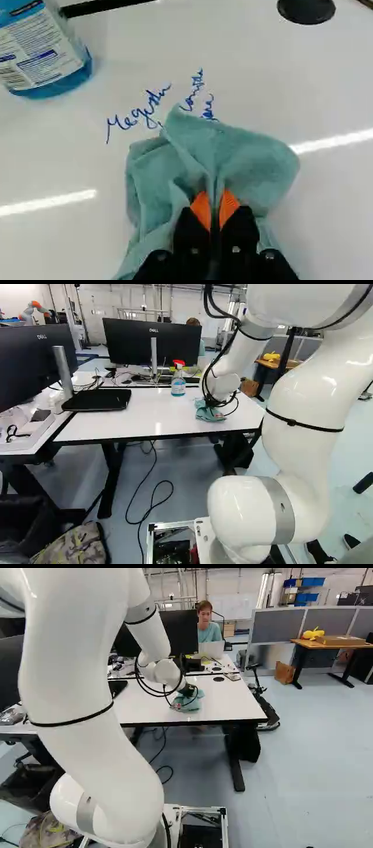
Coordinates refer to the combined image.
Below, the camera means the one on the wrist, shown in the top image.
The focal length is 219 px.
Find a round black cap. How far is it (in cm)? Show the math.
Pixel: (306, 7)
Endpoints: (277, 7), (334, 7)
Size in the image = 334 - 277 = 57 px
Physical size ~ 9.1 cm
Depth = focal length * physical size / size in the image = 219 * 9.1 / 57 = 35.0 cm
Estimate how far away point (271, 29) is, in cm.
33.0
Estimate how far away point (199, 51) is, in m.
0.318
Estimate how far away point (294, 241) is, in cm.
20.6
